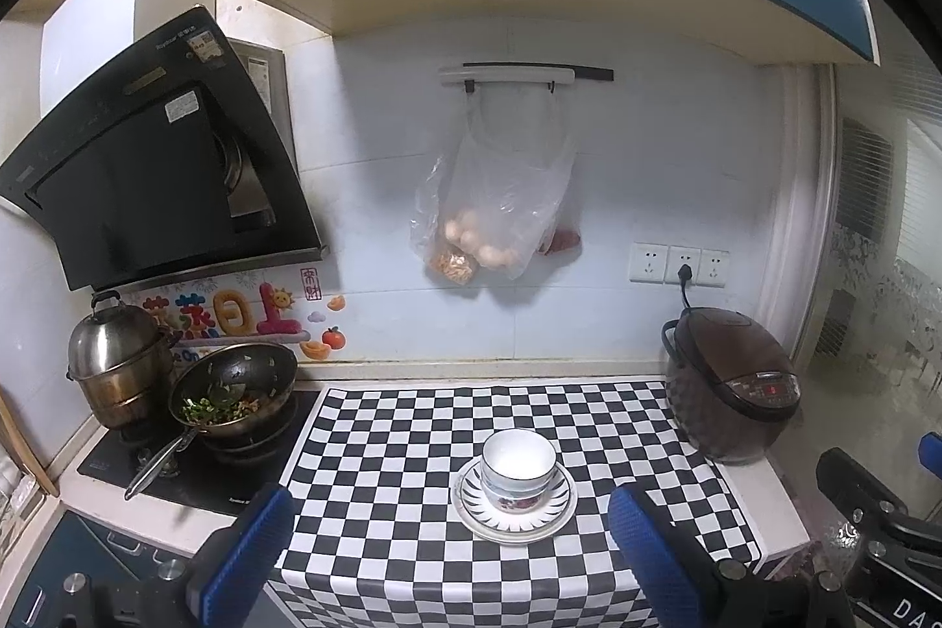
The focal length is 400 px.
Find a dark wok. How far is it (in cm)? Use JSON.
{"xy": [260, 366], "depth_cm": 97.8}
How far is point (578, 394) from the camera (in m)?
0.981
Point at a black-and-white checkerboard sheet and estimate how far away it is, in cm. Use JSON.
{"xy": [379, 569], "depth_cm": 61.2}
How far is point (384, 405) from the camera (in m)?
0.992
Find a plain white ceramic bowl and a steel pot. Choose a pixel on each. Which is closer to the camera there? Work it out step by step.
Plain white ceramic bowl: pixel (519, 460), depth ≈ 62.5 cm
Steel pot: pixel (120, 358), depth ≈ 75.1 cm
Depths: 62.5 < 75.1
Answer: plain white ceramic bowl
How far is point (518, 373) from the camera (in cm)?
105.0
